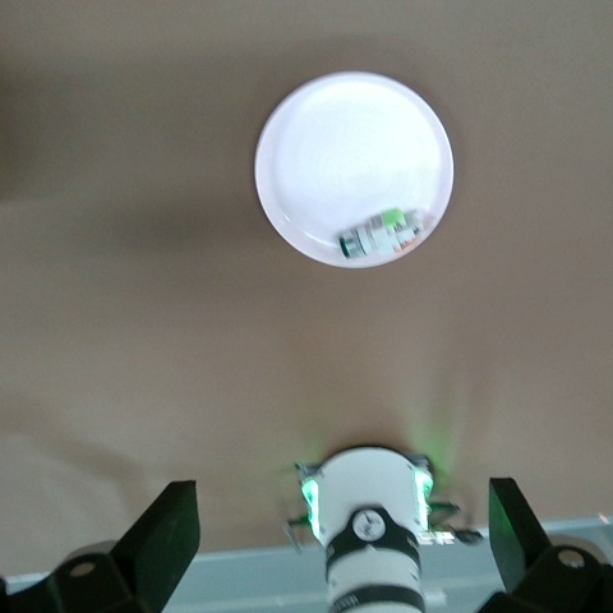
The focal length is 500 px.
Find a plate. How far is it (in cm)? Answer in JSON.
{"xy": [354, 150], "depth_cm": 46.1}
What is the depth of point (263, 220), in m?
0.498
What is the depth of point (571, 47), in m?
0.429
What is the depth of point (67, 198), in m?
0.471
